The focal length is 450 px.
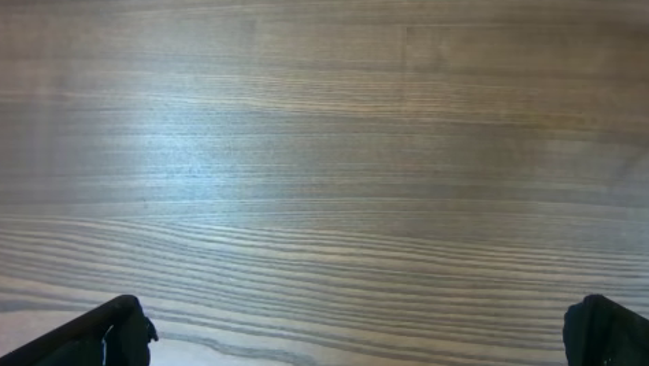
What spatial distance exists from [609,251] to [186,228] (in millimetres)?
427

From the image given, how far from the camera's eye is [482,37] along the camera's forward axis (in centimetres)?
45.7

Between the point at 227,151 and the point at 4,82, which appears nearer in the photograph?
the point at 227,151

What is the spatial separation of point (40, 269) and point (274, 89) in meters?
0.303

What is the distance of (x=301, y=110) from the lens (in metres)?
0.471

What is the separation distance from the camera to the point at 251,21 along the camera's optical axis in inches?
19.22

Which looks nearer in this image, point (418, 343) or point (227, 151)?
point (418, 343)

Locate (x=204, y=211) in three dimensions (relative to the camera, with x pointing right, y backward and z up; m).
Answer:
(-0.122, -0.472, -0.029)

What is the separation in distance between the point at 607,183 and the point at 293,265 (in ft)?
1.076

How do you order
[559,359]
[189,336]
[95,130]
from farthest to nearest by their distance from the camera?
1. [95,130]
2. [189,336]
3. [559,359]

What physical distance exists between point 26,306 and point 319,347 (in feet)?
0.992

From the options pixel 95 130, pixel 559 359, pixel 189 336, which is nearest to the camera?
pixel 559 359

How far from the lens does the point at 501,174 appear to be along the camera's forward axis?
439mm

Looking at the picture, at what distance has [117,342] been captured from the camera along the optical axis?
0.089 m

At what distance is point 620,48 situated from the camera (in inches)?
17.24

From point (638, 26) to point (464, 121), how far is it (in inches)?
8.56

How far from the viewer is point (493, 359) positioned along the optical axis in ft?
1.385

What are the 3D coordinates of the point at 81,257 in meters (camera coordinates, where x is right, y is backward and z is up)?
(-0.248, -0.482, -0.075)

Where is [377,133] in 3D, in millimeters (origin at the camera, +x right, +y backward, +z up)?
(56, -459, 52)

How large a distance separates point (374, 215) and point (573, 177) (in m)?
0.206

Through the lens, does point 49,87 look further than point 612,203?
Yes

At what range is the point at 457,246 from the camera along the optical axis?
43.7 cm

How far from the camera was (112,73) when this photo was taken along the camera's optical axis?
500 millimetres
